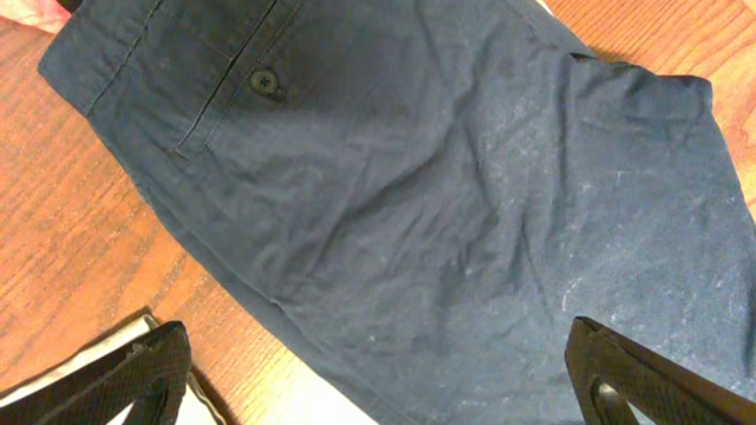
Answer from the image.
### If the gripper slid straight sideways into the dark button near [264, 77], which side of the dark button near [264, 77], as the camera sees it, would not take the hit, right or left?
left

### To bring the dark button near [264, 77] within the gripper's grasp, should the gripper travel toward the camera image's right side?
no

